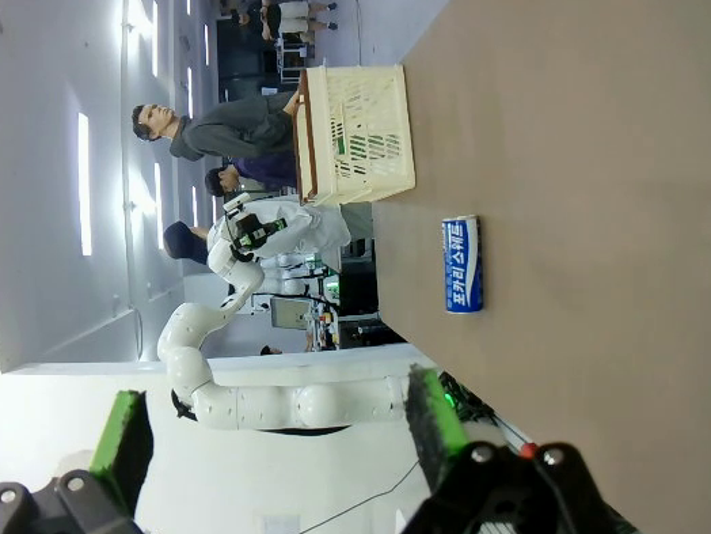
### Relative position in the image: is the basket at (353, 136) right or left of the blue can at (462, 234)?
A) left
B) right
A

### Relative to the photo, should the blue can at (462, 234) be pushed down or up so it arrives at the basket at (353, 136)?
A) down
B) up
B

